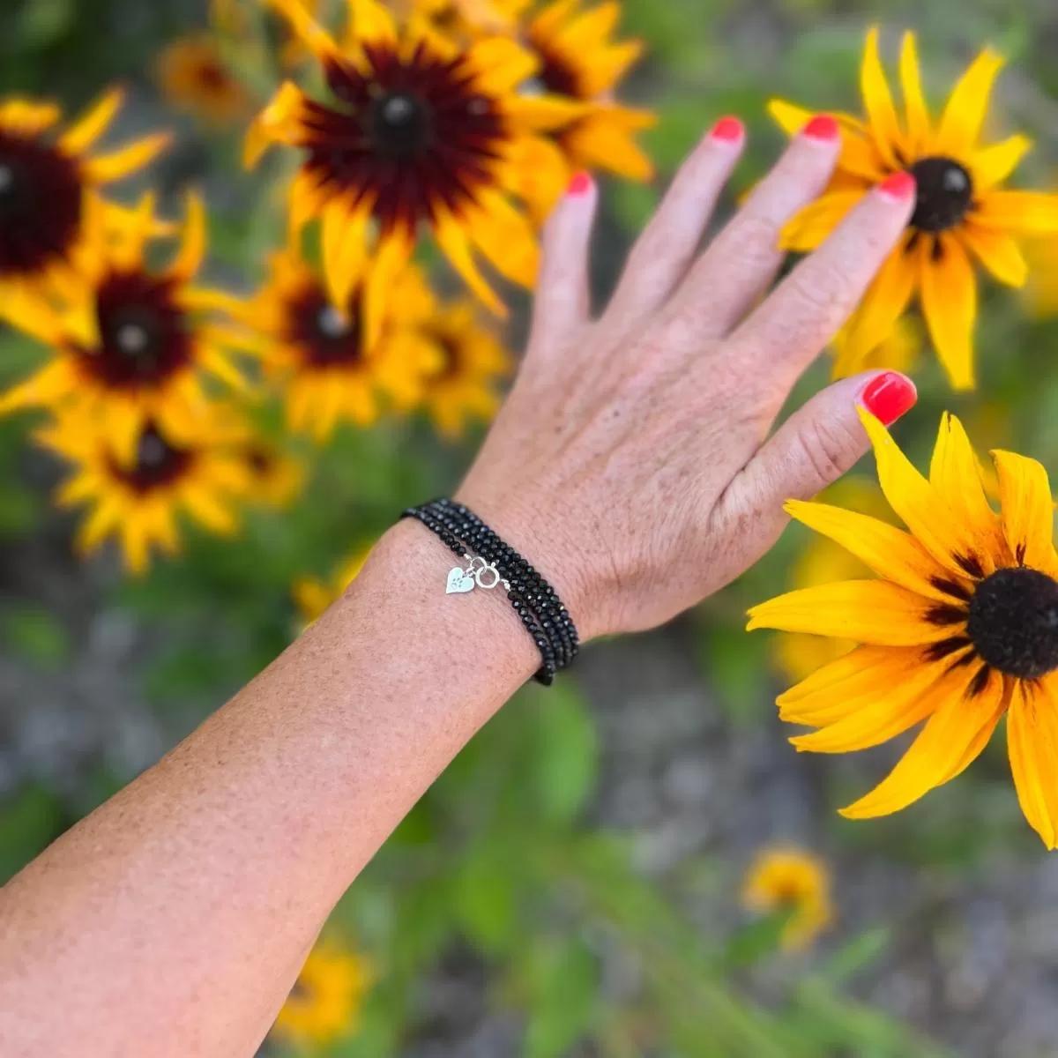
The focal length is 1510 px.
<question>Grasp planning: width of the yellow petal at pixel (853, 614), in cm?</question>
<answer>About 1.4 cm.</answer>
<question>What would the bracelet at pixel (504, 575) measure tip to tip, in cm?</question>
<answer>About 5.8 cm.</answer>
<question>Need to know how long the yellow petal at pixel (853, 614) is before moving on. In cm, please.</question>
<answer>About 5.0 cm.</answer>
